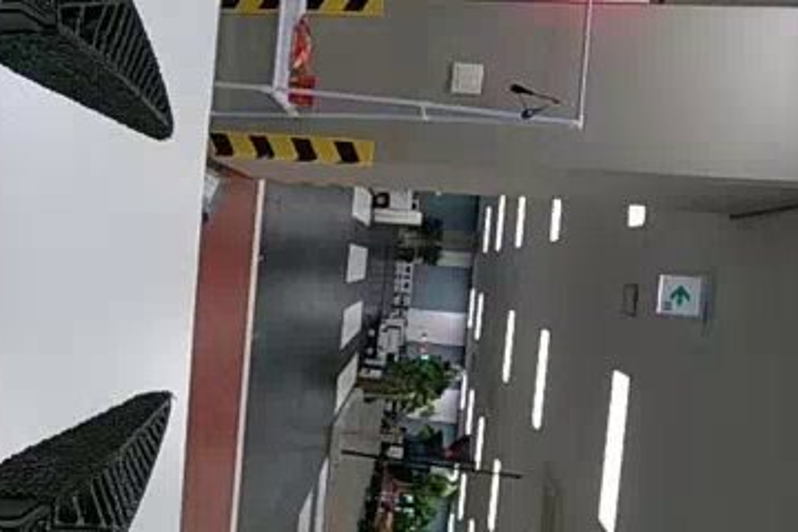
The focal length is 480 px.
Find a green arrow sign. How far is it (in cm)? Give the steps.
Position in the image: (679, 295)
Endpoints: (657, 293), (703, 297)
Size in the image = sqrt((703 - 657)**2 + (297 - 293)**2) = 46 px
Actual size ~ 25.6 cm
Distance from the camera = focal length * actual size / size in the image = 480 * 25.6 / 46 = 267.1 cm
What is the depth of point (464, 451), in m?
6.50
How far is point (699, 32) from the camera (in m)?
1.87
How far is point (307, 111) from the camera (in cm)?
200.1
